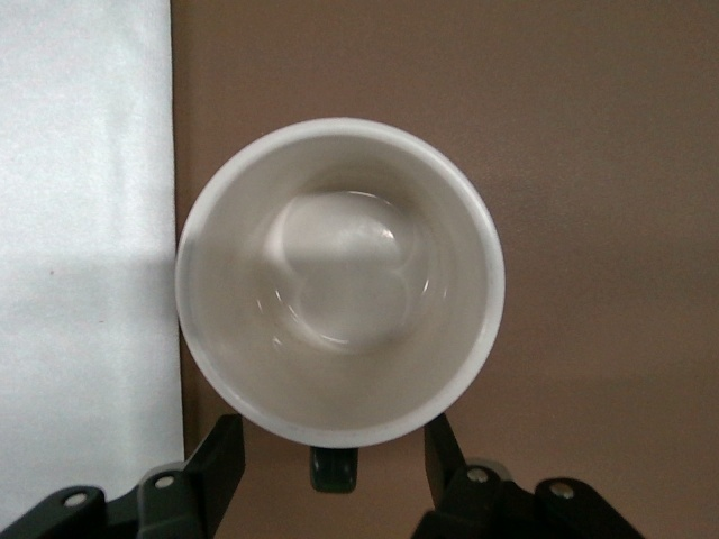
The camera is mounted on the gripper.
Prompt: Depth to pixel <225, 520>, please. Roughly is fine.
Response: 22 cm.

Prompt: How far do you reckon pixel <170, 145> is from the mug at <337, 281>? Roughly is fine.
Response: 10 cm.

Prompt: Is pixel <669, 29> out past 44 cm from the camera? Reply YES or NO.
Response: NO.

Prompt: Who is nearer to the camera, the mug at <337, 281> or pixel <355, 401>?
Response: Pixel <355, 401>.

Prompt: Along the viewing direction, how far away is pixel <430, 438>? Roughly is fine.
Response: 14 cm.

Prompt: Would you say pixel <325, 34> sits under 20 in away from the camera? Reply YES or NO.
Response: YES.

